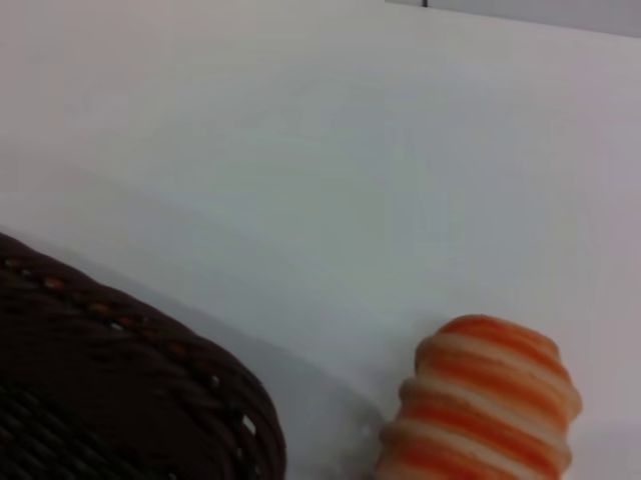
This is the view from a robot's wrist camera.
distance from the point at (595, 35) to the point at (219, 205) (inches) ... 9.9
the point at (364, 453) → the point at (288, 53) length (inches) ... 10.7
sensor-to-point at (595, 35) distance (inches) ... 14.8
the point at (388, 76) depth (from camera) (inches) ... 15.0
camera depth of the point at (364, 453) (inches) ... 9.5
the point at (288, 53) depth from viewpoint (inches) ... 16.1
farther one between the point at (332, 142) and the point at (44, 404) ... point at (332, 142)
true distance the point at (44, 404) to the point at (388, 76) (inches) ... 10.4
